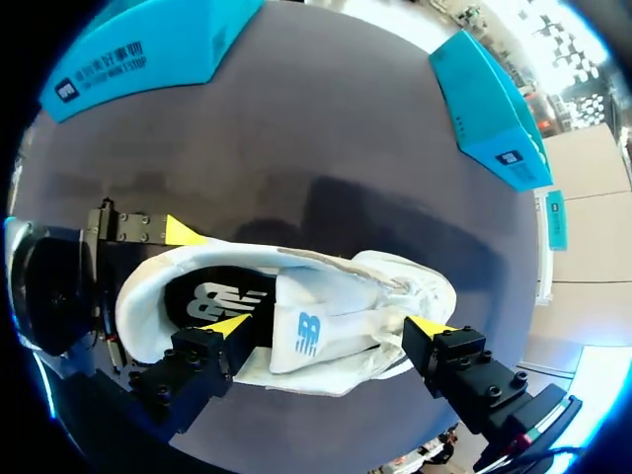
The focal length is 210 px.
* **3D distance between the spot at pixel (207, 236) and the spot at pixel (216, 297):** 2.6in.
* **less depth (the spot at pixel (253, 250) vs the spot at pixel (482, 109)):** The spot at pixel (253, 250).
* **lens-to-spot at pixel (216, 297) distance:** 5.2in.
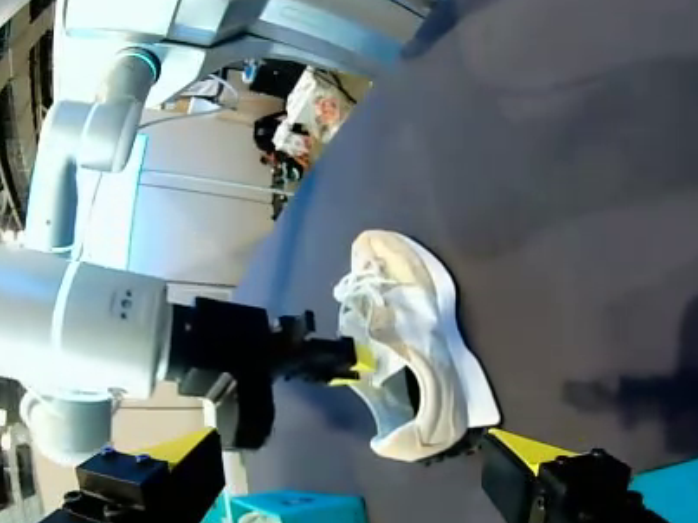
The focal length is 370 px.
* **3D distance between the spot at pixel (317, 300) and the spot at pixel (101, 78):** 25.6in.
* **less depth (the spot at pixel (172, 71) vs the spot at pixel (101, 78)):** The spot at pixel (101, 78).
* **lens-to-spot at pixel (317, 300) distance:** 26.4in.
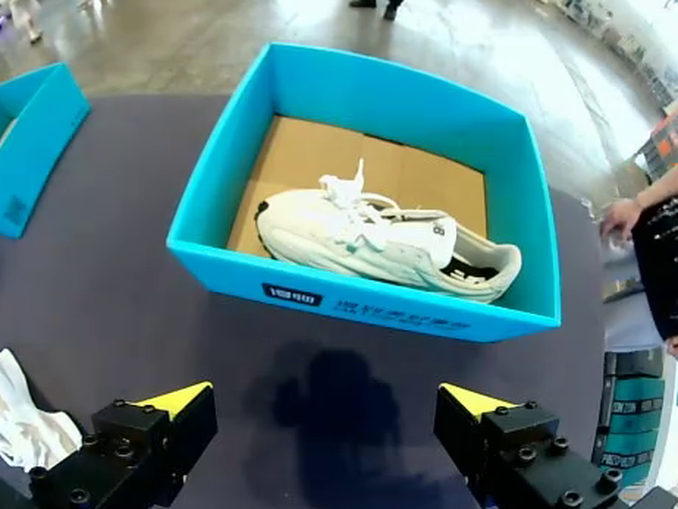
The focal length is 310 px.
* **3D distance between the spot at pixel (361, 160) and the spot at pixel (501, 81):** 95.6in.
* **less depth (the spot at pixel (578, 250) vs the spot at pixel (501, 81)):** The spot at pixel (578, 250).
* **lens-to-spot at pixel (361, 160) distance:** 16.4in.
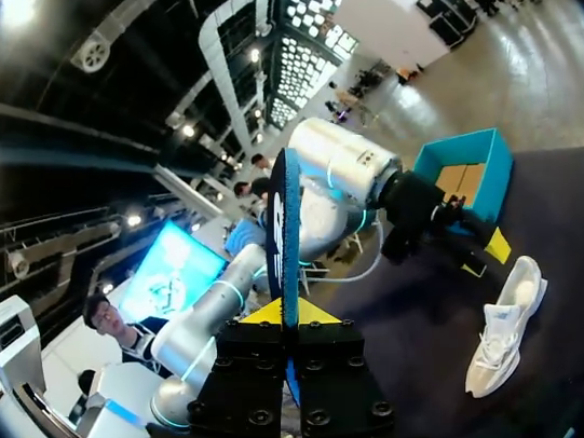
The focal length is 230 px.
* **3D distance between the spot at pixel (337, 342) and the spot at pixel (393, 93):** 266.8in.
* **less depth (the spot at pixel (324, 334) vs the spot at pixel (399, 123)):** The spot at pixel (324, 334).
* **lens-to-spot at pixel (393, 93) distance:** 202.7in.
